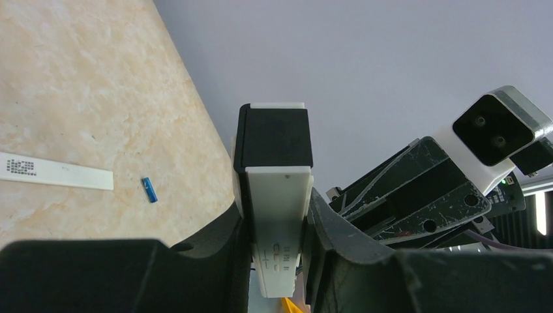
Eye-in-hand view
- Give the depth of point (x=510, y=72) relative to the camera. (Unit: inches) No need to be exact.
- I'd estimate 27 in.
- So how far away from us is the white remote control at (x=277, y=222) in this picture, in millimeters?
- I'd say 102 mm.
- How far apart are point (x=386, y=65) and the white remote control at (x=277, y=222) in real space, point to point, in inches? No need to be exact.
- Somewhere around 28 in.
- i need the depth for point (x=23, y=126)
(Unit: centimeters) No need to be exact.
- 31 cm from the camera.
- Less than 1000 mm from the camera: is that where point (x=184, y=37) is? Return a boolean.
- true
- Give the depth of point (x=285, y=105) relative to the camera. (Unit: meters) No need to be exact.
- Maybe 0.09 m.
